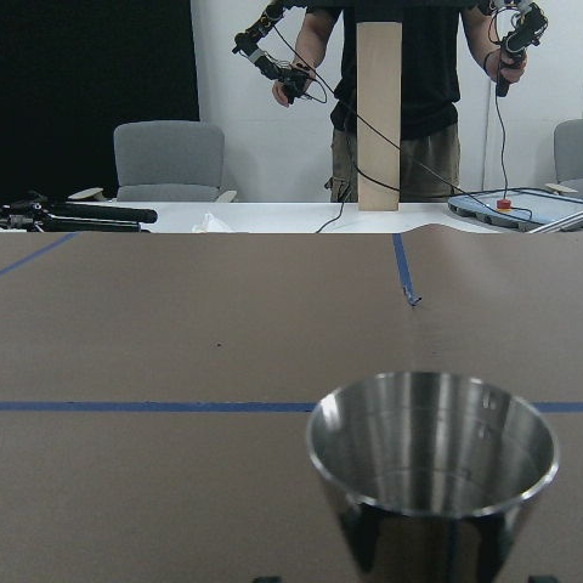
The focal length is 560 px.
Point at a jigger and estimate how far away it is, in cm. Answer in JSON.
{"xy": [435, 462], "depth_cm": 15.1}
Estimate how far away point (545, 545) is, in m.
0.235
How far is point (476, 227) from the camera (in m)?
1.161
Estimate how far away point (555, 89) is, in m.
2.446
